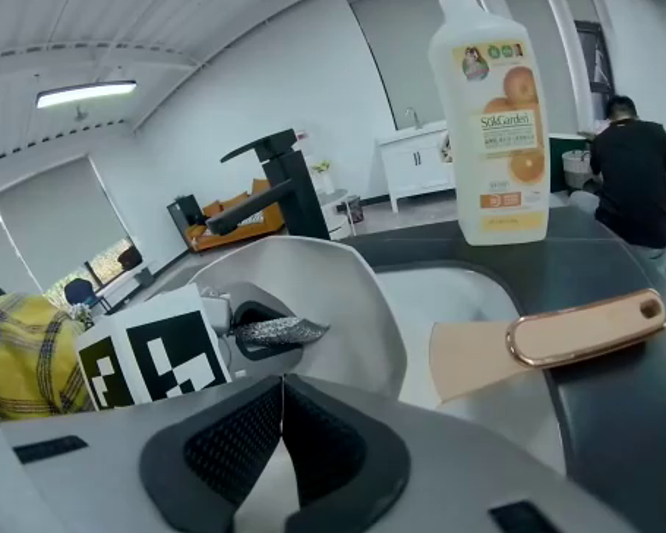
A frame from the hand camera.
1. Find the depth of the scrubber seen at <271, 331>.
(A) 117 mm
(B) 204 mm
B
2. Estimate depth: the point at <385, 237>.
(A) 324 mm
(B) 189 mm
A
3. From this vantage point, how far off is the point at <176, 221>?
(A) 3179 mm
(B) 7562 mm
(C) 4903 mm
A
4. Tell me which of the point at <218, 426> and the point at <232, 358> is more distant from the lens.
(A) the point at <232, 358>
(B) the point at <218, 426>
A
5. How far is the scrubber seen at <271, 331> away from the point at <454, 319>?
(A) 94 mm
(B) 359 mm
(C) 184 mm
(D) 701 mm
C
